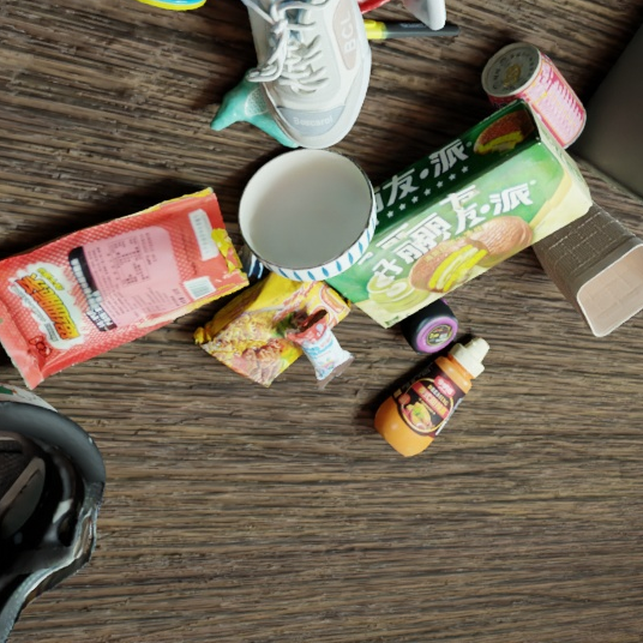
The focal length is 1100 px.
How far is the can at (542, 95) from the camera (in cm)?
101.5
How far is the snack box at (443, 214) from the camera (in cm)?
101.0
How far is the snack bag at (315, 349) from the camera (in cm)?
103.3
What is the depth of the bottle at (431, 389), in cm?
118.8
